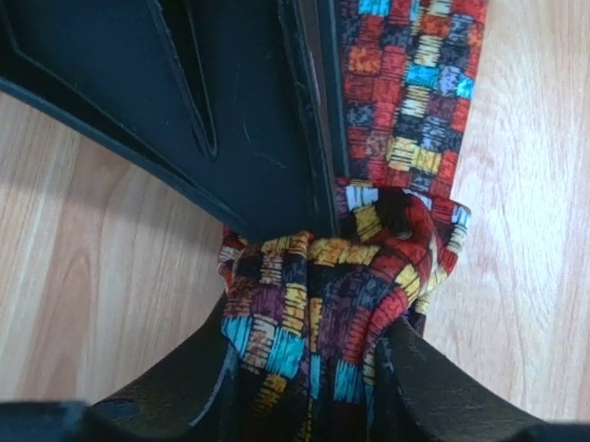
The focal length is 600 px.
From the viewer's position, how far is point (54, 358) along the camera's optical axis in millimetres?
159

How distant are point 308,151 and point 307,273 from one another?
23 mm

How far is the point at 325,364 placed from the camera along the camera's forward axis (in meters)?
0.110

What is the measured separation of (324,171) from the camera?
109 millimetres

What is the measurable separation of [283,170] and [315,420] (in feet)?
0.151

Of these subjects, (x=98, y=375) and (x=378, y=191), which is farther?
(x=98, y=375)

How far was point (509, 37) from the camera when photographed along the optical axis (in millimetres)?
167

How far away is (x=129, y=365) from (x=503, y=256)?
0.335 ft

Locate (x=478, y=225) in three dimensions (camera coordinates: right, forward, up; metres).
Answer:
(0.049, 0.160, -0.001)

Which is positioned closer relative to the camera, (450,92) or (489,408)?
(489,408)

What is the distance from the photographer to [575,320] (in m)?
0.156

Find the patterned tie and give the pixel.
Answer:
(313, 300)

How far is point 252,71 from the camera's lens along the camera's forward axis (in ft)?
0.332

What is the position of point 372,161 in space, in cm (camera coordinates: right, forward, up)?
(1.9, 14.8, 1.5)

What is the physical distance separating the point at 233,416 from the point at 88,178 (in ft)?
0.322

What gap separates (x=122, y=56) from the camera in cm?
10.3

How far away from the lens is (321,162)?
0.108m

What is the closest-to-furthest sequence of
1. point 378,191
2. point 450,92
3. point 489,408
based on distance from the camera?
point 489,408, point 378,191, point 450,92
